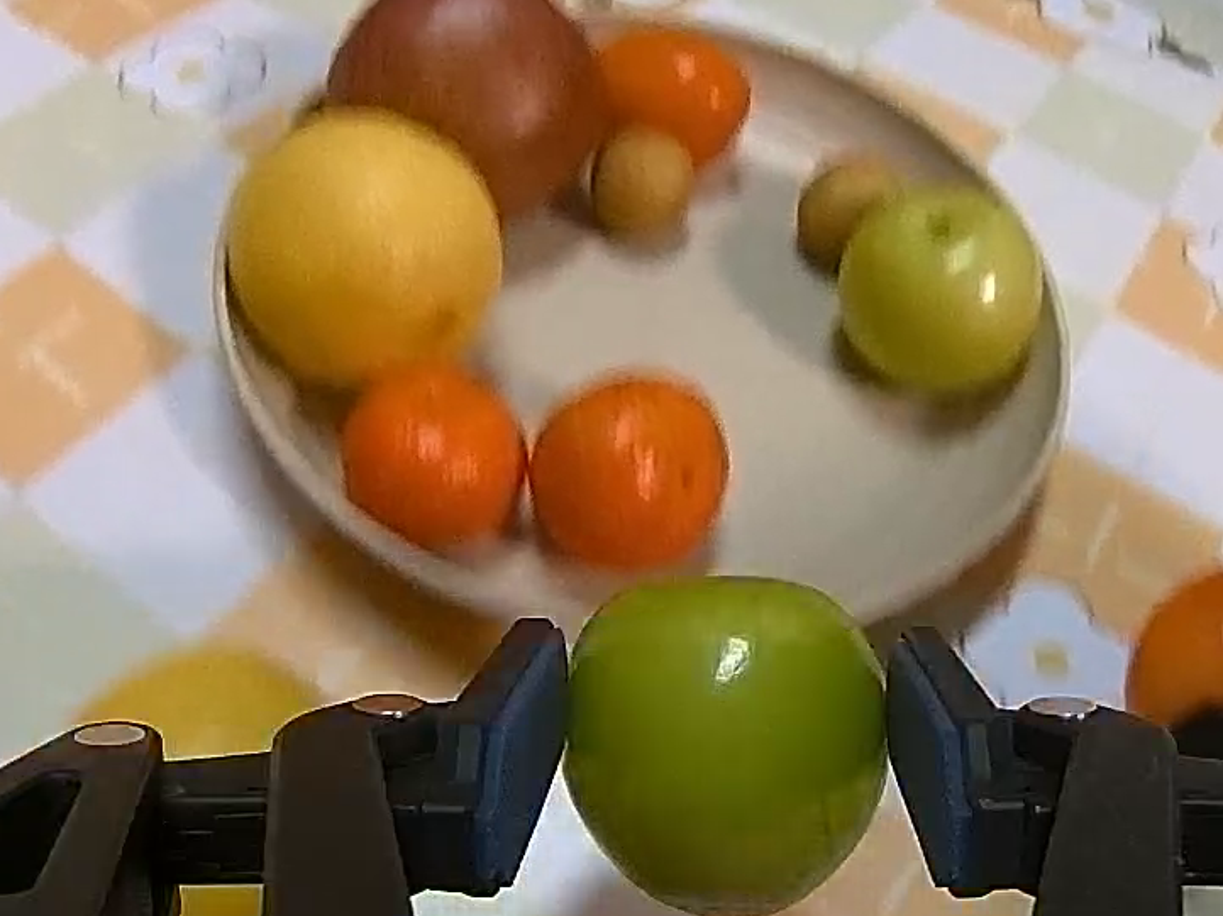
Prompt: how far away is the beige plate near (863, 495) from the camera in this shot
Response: ~279 millimetres

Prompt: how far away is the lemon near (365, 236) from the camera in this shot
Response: ~238 millimetres

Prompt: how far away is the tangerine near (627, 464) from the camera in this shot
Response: ~232 millimetres

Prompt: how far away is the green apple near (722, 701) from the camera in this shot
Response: ~145 millimetres

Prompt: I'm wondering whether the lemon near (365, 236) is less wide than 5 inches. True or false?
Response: True

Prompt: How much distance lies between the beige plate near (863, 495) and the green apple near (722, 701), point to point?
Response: ~138 millimetres

